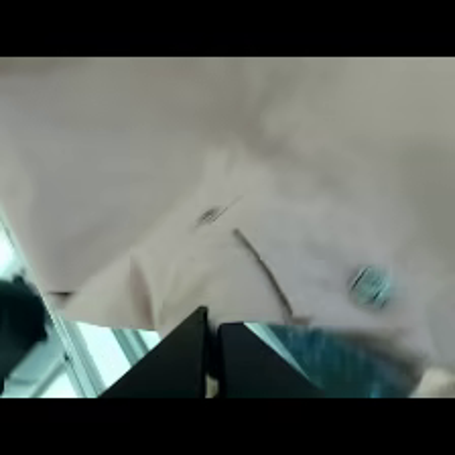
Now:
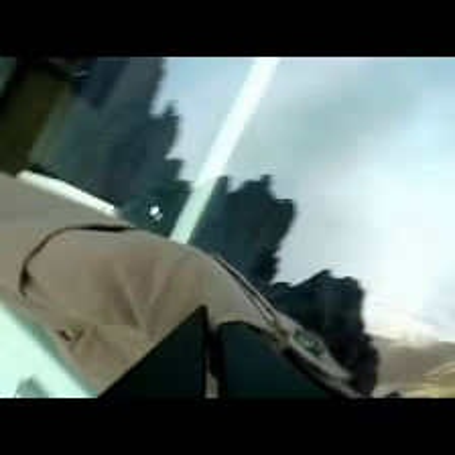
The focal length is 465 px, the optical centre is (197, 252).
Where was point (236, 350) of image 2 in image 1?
on the gripper
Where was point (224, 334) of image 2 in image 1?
on the gripper
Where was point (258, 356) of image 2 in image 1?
on the gripper
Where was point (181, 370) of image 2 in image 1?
on the gripper
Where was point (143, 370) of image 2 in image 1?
on the gripper
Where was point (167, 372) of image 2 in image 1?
on the gripper
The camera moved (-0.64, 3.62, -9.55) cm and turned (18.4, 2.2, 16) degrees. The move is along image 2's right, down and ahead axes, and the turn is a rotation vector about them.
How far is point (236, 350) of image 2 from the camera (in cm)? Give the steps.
Same point in image 1: it moves with the camera, so can't triangulate
Depth by eye ≈ 12.8 cm
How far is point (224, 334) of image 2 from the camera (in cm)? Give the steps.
Same point in image 1: it moves with the camera, so can't triangulate
Depth by eye ≈ 14.0 cm
